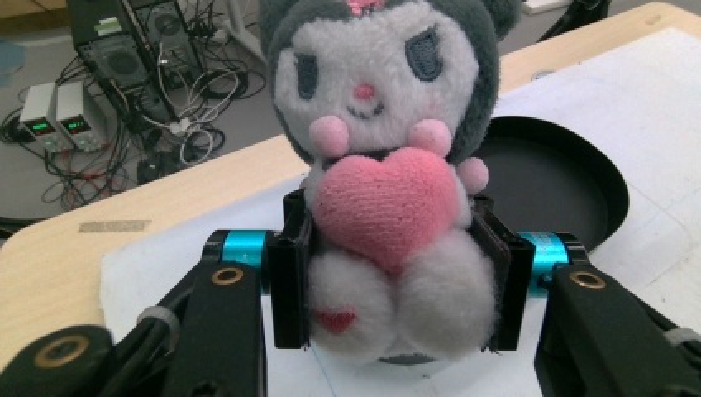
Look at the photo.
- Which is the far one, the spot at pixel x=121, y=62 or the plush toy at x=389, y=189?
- The spot at pixel x=121, y=62
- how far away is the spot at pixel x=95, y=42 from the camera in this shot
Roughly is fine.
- 108 centimeters
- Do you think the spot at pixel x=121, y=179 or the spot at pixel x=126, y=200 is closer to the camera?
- The spot at pixel x=126, y=200
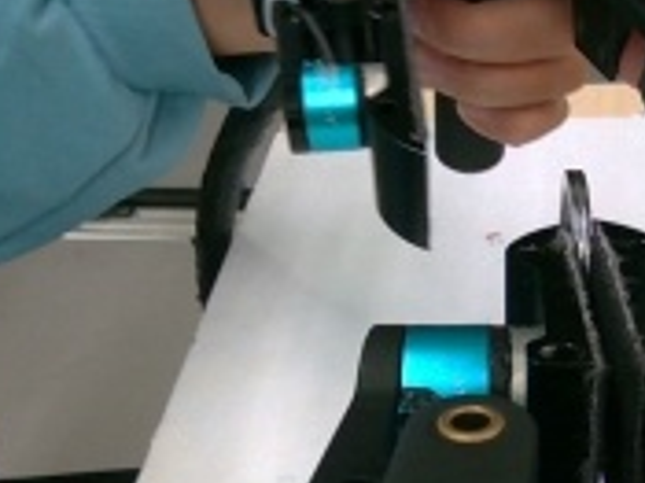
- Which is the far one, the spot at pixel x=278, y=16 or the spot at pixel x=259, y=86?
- The spot at pixel x=259, y=86
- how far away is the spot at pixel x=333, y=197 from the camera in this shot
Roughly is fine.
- 49 centimeters
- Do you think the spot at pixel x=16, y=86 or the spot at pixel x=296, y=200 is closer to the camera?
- The spot at pixel x=16, y=86
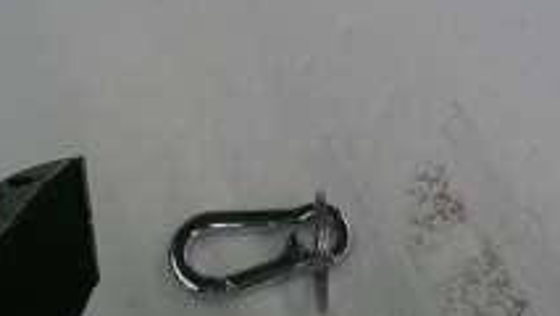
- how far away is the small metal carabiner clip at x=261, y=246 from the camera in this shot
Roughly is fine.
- 16 centimeters
